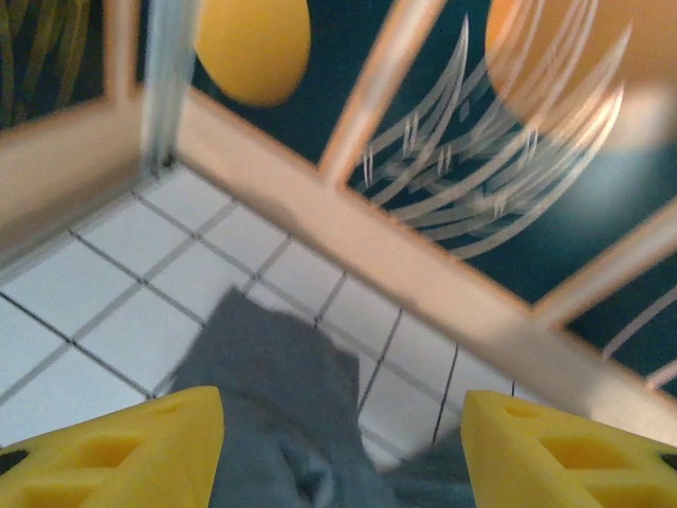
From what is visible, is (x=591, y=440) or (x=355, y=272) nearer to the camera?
(x=591, y=440)

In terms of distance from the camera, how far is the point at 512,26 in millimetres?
394

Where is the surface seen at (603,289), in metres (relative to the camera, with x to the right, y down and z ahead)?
(0.327, 0.040, 0.507)

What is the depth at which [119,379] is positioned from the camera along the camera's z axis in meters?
0.415

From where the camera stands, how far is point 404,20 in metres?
0.427

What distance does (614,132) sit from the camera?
1.346ft

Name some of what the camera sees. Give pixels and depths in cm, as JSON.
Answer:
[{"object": "t-shirt", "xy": [275, 382], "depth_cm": 47.8}]

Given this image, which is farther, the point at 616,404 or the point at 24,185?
the point at 616,404

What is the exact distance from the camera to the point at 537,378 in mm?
615

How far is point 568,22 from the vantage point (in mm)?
375

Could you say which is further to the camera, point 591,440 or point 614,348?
point 614,348

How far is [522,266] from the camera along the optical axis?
1.749 feet

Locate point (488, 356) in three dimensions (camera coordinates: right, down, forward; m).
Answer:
(0.227, 0.149, 0.623)

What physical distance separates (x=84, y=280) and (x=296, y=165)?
0.297m

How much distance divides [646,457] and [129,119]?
63.2 cm

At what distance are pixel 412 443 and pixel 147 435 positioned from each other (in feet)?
1.586

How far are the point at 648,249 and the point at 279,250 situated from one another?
1.487 ft

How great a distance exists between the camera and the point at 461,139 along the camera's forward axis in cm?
47.3
